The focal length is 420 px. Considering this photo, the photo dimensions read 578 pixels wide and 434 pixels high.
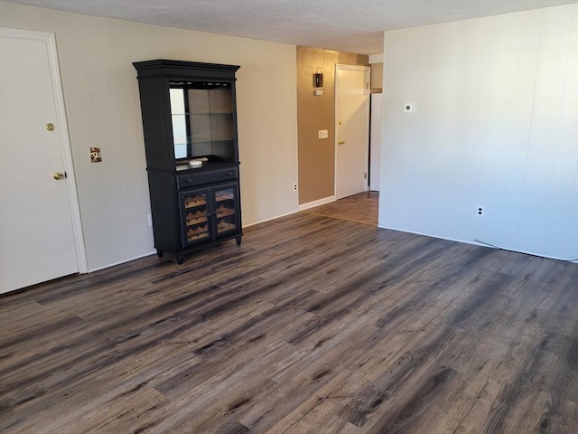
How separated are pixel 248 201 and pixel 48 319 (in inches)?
114

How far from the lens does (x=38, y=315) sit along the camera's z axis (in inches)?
131

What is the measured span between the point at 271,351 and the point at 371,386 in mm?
694

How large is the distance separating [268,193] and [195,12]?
2.68m

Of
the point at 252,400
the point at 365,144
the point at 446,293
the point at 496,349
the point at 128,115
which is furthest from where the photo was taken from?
the point at 365,144

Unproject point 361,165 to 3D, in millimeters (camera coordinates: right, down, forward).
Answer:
(1307, -917, 7598)

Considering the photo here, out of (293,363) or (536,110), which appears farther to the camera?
(536,110)

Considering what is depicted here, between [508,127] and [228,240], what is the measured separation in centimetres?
319

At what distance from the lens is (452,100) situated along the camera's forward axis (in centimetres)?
464

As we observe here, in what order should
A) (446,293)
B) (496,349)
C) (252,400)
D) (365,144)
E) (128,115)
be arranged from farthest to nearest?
(365,144) → (128,115) → (446,293) → (496,349) → (252,400)

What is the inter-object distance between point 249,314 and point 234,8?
2555 millimetres

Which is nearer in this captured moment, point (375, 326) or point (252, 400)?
point (252, 400)

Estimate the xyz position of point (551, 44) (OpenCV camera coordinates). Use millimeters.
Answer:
(2437, -1598, 3926)

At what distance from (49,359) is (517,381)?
9.45 feet

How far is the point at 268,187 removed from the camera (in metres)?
5.88

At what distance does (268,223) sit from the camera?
5.82m

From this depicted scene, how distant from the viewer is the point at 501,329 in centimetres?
297

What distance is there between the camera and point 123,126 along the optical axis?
421 cm

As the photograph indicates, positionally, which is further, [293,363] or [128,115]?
[128,115]

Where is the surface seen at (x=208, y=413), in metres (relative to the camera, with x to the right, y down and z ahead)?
(-0.42, 1.03, 2.21)

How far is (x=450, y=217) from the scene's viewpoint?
493cm

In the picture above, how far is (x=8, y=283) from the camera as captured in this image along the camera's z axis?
3.68 meters

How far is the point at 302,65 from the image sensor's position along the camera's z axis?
6043 mm
